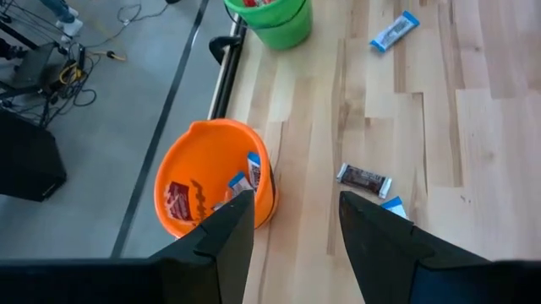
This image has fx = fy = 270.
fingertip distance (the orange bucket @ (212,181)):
369 millimeters.
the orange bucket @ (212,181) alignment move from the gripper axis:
Left 113 millimeters / down 143 millimeters.
